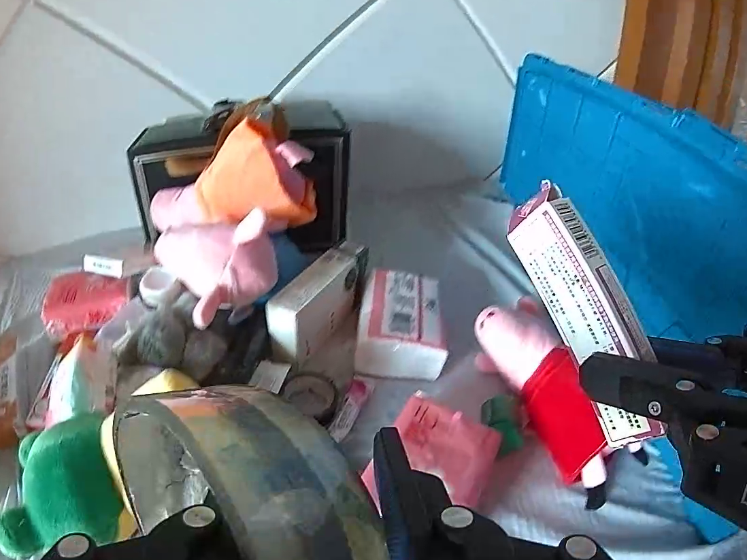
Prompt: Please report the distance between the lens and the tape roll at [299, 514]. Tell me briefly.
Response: About 86 mm.

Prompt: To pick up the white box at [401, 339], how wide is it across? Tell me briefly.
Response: About 84 mm across.

